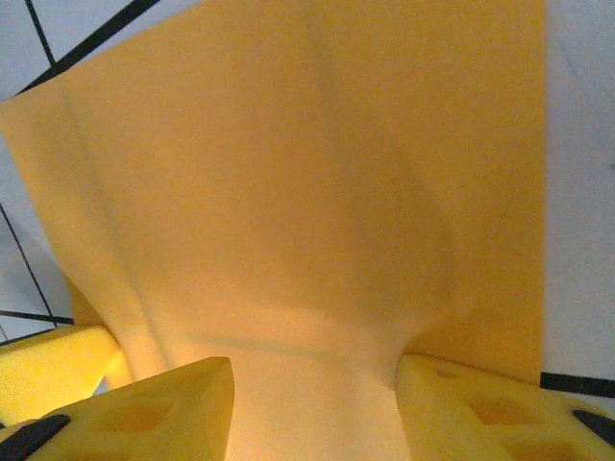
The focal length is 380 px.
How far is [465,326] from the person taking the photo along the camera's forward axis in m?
0.079

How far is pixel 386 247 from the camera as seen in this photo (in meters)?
0.083

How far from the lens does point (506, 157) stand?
65mm

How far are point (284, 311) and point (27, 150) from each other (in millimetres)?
134

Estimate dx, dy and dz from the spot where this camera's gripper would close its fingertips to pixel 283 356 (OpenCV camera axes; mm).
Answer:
(-9, 2, 20)

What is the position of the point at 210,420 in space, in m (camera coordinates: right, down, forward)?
(-0.019, 0.037, 0.076)

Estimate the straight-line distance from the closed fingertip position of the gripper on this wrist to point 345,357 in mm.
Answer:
11

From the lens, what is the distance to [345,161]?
0.266ft

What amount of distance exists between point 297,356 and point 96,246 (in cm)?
9.8

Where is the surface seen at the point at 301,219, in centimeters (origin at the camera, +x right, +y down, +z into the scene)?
(-0.1, -0.4, 9.3)

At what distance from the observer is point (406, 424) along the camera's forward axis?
89 millimetres

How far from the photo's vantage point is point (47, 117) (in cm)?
14.0

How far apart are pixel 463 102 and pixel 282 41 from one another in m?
0.040

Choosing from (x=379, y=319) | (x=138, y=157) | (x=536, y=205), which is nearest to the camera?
(x=536, y=205)

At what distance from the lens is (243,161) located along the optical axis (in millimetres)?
96

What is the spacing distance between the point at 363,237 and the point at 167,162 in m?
0.064

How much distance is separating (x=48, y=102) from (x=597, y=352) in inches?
6.89

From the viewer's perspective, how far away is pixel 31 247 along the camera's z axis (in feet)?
0.622

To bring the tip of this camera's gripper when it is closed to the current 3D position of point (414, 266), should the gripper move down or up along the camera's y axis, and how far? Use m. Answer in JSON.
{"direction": "up", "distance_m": 0.028}

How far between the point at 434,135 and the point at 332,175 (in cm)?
2.4

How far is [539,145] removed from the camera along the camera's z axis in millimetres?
62

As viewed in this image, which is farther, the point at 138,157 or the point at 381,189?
the point at 138,157

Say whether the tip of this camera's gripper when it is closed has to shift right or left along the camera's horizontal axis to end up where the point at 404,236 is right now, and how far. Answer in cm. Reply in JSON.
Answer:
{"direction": "right", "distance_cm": 1.8}

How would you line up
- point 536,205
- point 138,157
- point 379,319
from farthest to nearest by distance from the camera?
point 138,157 > point 379,319 > point 536,205

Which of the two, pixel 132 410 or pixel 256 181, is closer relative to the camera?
pixel 132 410

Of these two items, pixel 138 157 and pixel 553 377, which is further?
pixel 138 157

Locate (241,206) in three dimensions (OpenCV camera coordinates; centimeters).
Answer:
(-1.8, -0.7, 10.2)
